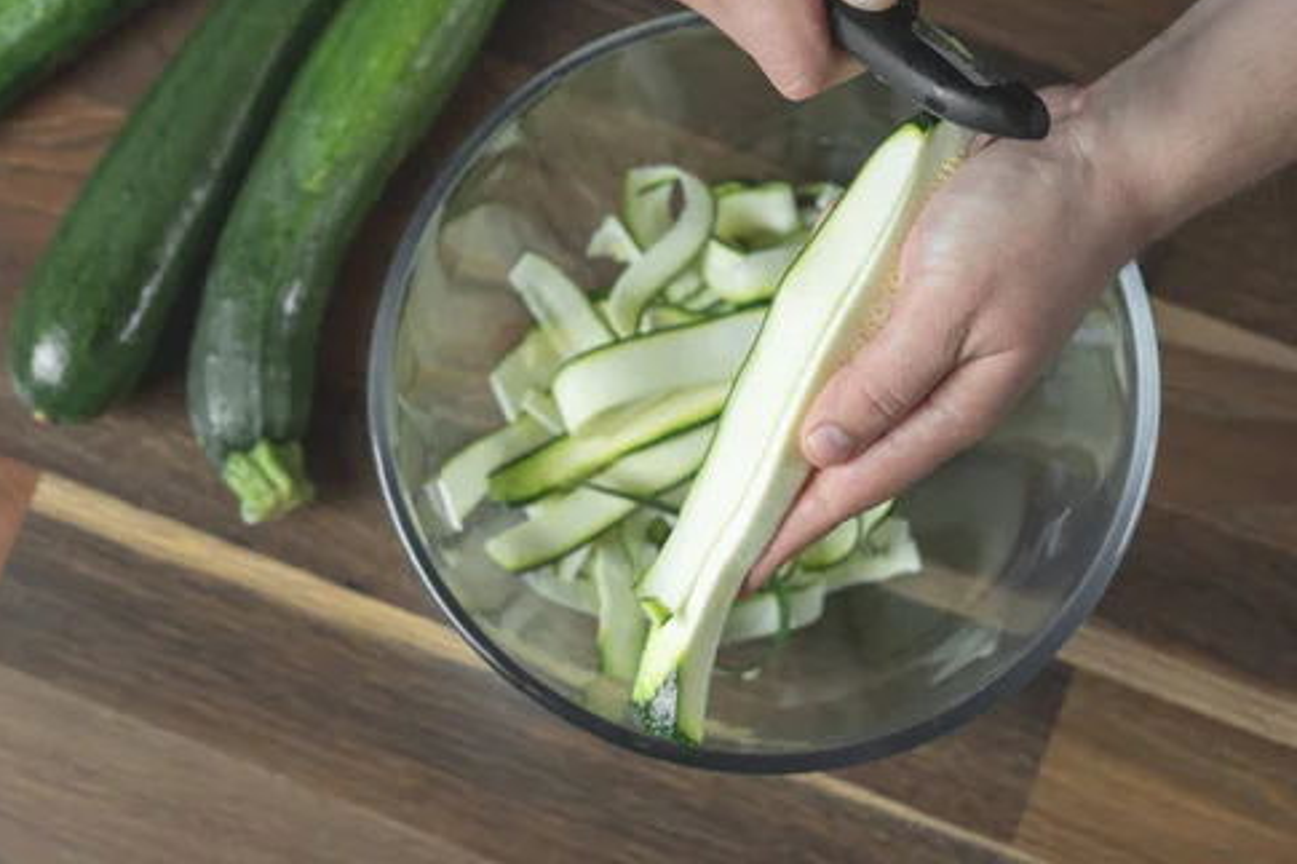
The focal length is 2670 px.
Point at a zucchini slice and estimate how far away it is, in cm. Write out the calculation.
Pixel: (776, 421)
Edges: (643, 726), (921, 116)
Span in the image = √((921 − 643)² + (726 − 116)²) = 670 px
Real span ≈ 18.9 cm
Depth = focal length × real span ÷ span in the image = 2670 × 18.9 ÷ 670 = 75.3 cm
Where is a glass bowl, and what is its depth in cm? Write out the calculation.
Pixel: (964, 517)
Edges: (434, 185), (1049, 656)
Span in the image = √((1049 − 434)² + (656 − 185)²) = 775 px
Real span ≈ 25.1 cm
Depth = focal length × real span ÷ span in the image = 2670 × 25.1 ÷ 775 = 86.5 cm
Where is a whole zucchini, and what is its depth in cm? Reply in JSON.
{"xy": [343, 161], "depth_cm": 88.0}
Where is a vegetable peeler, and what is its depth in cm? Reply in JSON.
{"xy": [934, 68], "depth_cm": 67.1}
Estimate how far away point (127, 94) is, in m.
0.929
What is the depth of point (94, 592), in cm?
90.2
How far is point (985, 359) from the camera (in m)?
0.755
